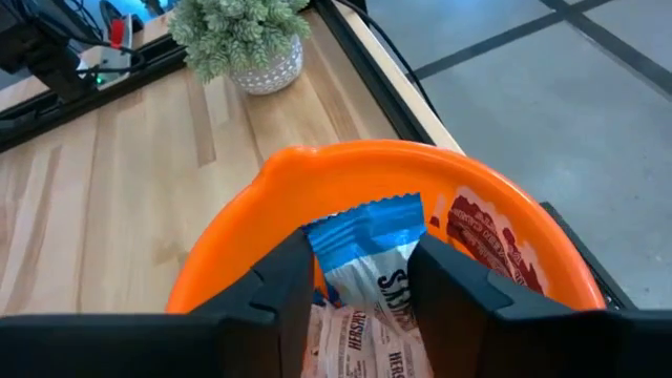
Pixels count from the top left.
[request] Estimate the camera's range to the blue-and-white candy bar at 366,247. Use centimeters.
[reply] The blue-and-white candy bar at 366,247 sits about 10.0 centimeters away.
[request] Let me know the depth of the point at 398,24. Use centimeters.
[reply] 175.3 centimeters.
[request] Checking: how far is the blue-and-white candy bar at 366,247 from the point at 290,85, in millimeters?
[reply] It's about 350 millimeters.
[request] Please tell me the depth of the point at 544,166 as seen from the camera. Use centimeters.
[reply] About 115.9 centimeters from the camera.
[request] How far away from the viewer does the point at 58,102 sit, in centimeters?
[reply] 50.3 centimeters from the camera.
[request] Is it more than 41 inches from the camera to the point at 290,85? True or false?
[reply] false
